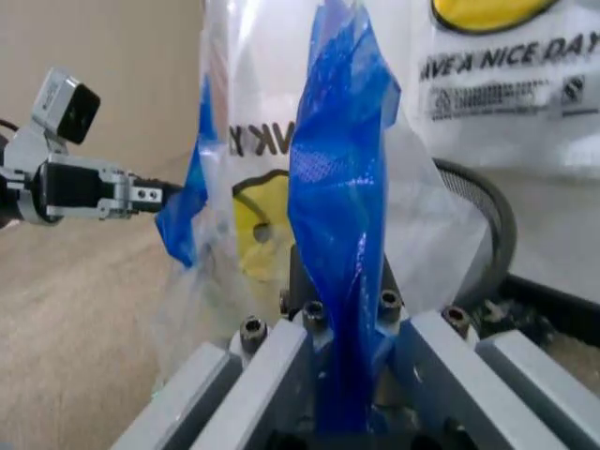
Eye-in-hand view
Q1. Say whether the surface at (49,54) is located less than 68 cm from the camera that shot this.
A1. No

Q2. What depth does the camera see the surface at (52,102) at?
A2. About 26.0 cm

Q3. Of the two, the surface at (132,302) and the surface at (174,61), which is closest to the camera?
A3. The surface at (132,302)

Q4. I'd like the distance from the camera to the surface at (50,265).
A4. About 116.0 cm

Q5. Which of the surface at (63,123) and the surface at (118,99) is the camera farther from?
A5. The surface at (118,99)

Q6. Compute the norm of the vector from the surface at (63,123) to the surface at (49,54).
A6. About 195.4 cm

